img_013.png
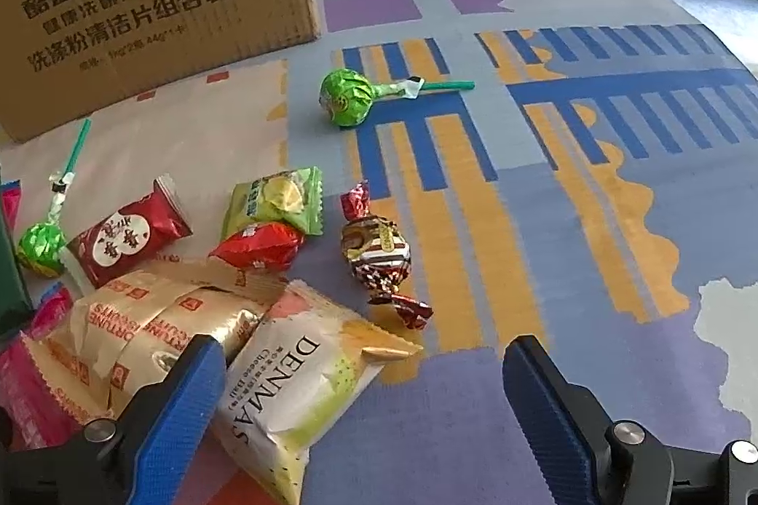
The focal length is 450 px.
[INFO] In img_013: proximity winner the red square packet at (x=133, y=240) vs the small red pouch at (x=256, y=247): the small red pouch
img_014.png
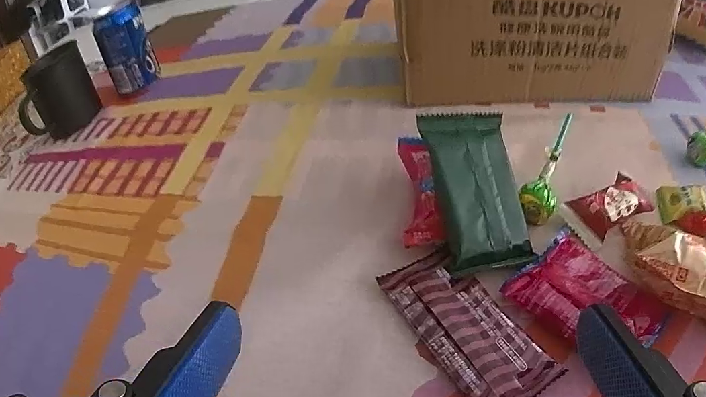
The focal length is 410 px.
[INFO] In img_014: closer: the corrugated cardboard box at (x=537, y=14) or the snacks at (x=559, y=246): the snacks
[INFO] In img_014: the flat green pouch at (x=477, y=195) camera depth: 21.7 centimeters
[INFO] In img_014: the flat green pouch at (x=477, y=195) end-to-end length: 8.8 centimeters
